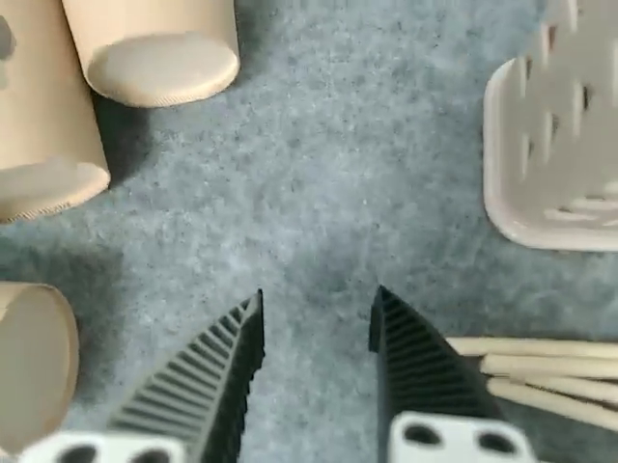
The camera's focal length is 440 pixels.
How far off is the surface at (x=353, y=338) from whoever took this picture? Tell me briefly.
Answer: Around 5.9 inches.
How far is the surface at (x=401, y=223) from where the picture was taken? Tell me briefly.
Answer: 6.0 inches or so.
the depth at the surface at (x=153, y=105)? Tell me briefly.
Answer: About 6.6 inches.
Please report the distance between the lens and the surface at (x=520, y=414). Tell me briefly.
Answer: Depth: 5.5 inches.
